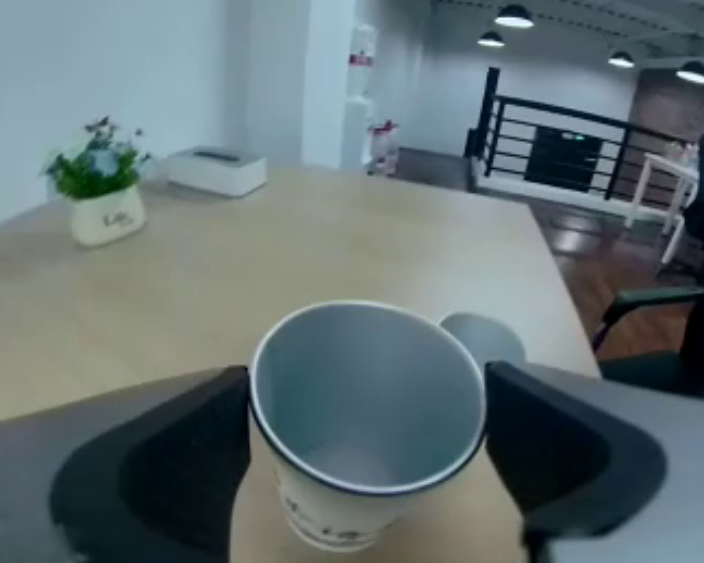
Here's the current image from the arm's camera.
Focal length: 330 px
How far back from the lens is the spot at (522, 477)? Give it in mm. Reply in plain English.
101 mm or so.
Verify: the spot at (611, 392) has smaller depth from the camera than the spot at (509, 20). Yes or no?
yes
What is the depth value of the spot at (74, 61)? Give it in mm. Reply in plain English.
Its depth is about 457 mm.
